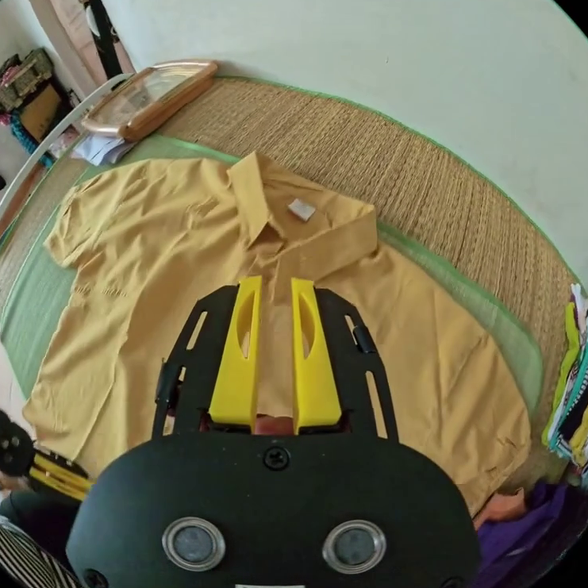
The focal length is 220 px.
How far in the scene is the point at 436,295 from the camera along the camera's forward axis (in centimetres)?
29.9

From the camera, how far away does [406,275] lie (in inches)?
11.99

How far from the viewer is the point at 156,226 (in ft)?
1.06

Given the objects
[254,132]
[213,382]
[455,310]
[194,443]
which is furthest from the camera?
[254,132]

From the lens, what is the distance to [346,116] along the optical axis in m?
0.40

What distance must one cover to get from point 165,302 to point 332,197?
0.31 m

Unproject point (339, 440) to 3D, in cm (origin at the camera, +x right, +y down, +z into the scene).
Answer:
(1.2, 3.7, 5.0)

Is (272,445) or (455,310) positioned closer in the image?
(272,445)

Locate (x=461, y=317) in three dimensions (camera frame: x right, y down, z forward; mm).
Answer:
(255, 36, 285)

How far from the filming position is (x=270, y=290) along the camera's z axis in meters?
0.29

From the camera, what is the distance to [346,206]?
332 mm

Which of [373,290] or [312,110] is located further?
[312,110]

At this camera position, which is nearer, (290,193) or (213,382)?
(213,382)

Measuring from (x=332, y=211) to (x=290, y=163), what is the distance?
134mm

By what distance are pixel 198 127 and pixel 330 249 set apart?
442mm

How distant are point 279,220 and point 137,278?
0.806ft

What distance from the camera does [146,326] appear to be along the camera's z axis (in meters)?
0.29

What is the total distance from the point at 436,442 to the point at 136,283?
1.680 ft

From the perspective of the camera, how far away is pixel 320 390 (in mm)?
68

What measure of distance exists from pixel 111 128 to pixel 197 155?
291 mm

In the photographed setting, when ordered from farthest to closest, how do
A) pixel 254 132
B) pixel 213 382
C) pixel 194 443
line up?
pixel 254 132 > pixel 213 382 > pixel 194 443

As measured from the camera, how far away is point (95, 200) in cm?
35.4

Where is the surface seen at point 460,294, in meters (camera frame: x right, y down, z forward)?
(0.275, 0.003, 0.310)
